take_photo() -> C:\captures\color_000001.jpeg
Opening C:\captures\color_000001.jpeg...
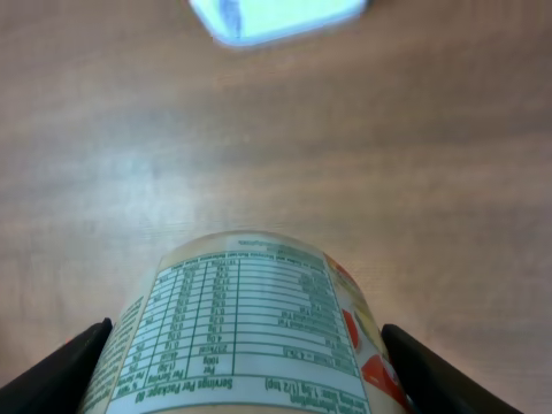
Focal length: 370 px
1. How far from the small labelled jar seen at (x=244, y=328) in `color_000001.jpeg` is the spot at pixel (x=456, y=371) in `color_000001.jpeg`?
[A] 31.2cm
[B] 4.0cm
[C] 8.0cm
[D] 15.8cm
[B]
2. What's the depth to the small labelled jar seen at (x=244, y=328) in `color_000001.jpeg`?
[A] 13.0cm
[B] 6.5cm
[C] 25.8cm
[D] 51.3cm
[B]
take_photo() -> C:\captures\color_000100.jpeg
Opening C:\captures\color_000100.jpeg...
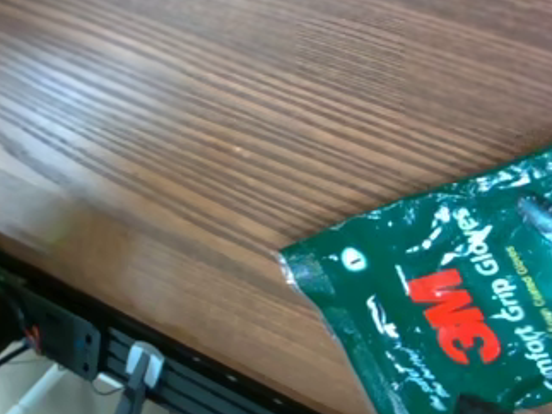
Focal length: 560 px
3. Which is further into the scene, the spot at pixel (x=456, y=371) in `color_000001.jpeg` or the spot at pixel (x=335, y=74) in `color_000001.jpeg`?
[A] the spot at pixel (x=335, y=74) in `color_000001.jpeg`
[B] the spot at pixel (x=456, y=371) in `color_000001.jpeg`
[A]
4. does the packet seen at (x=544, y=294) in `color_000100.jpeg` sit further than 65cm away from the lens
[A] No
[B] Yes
[A]
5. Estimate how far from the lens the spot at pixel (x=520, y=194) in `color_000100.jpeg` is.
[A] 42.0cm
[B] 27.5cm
[B]
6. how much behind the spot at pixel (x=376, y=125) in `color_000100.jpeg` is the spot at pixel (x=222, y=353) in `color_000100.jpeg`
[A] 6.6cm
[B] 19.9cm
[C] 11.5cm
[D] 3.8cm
[C]
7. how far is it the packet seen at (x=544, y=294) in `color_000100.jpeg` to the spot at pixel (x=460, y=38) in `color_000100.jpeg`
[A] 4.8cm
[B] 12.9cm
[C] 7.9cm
[B]
